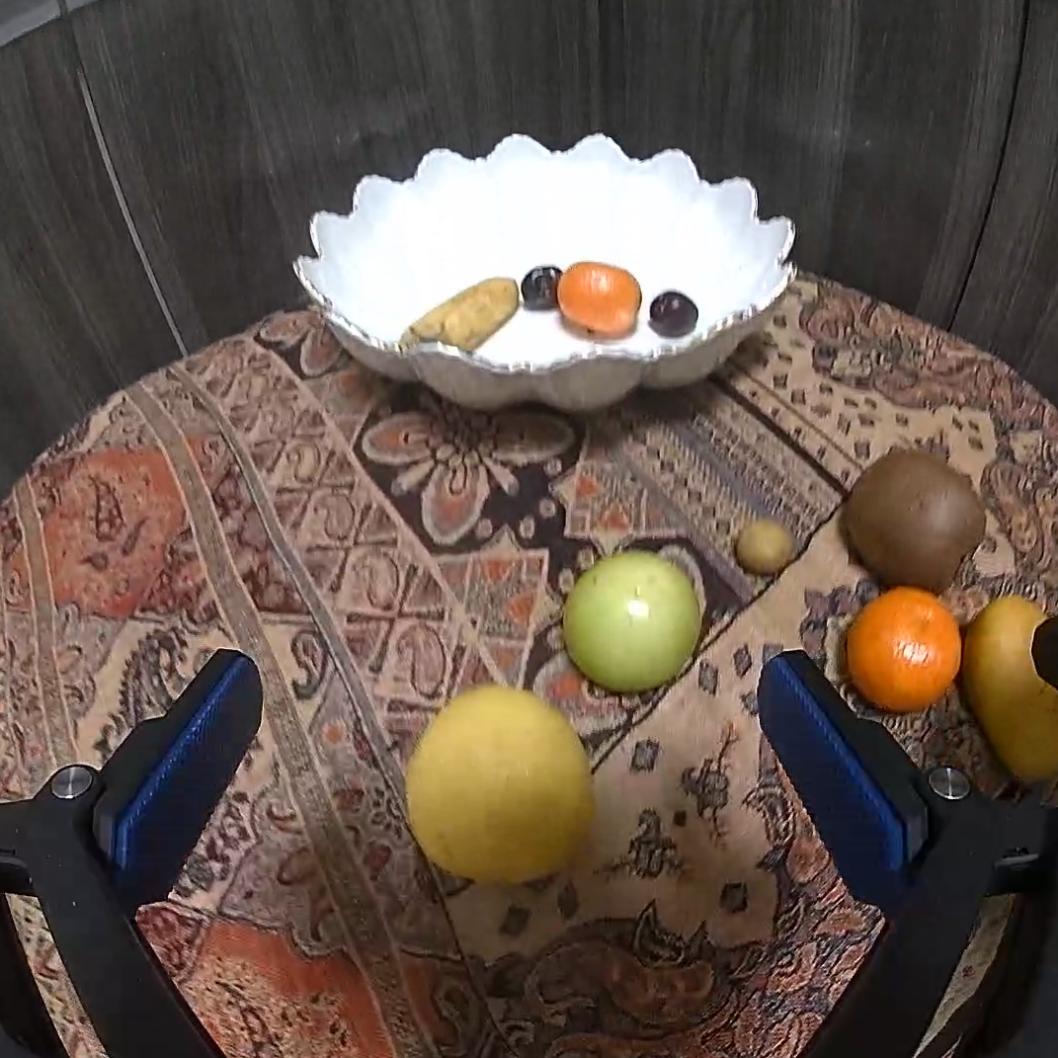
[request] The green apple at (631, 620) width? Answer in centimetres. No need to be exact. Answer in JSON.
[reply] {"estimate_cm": 5}
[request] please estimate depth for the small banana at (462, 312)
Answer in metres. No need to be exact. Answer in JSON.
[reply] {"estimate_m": 0.32}
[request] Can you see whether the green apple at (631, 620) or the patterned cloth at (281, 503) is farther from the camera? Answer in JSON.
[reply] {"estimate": "patterned cloth"}
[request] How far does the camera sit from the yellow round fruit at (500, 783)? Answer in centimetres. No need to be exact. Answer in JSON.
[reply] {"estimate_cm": 15}
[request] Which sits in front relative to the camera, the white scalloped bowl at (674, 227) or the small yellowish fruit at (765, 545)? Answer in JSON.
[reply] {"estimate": "small yellowish fruit"}
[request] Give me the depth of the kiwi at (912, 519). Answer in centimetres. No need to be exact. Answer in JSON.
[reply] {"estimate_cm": 20}
